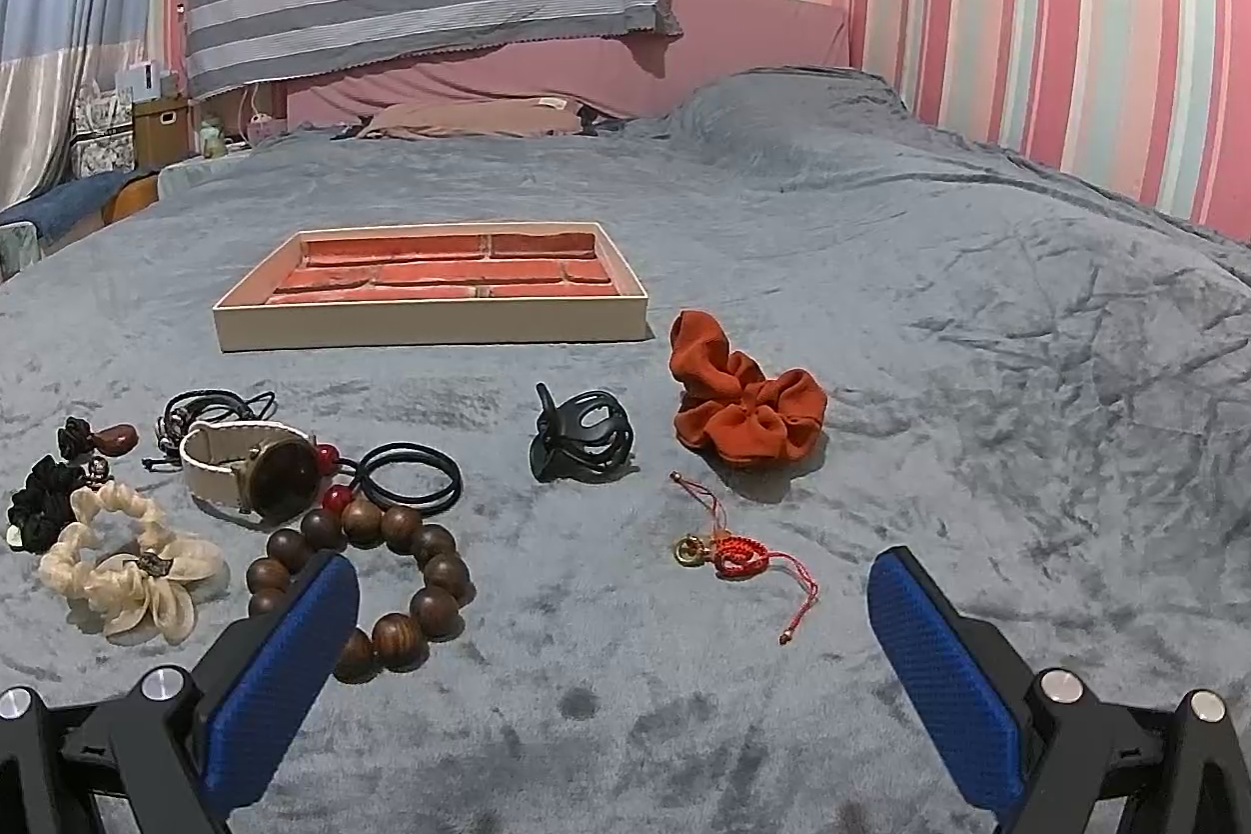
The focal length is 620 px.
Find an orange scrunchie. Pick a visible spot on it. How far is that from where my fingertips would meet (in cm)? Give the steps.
Where the fingertips would meet: at (614, 553), depth ≈ 12.9 cm
Orange scrunchie: at (754, 420), depth ≈ 30.5 cm
Ahead = object depth - fingertip depth = 30.5 - 12.9 = 17.6 cm
Right of the fingertips ≈ 7.2 cm
Down from the fingertips ≈ -1.7 cm
Total distance = sqrt(ahead^2 + right^2 + down^2) = sqrt(17.6^2 + 7.2^2 + (-1.7)^2) = 19.1 cm
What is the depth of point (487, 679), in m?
0.199
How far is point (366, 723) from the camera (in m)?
0.174
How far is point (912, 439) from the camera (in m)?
0.346
